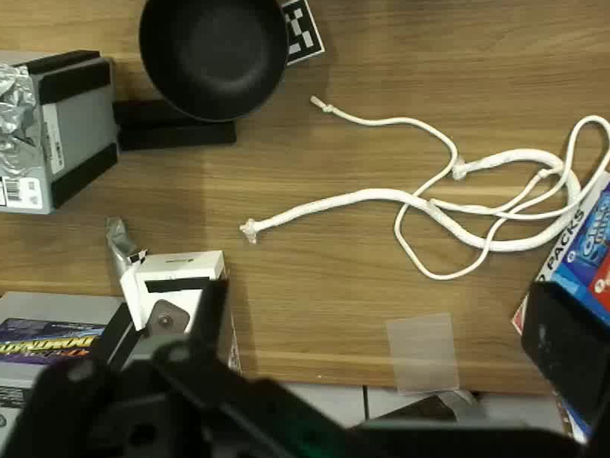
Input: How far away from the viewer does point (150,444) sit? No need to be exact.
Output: Maybe 11 cm.
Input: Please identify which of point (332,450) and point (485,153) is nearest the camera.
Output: The closer one is point (332,450).
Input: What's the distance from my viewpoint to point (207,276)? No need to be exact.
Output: I'd estimate 74 cm.
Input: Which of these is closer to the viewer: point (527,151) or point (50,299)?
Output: It looks like point (527,151) is nearer.
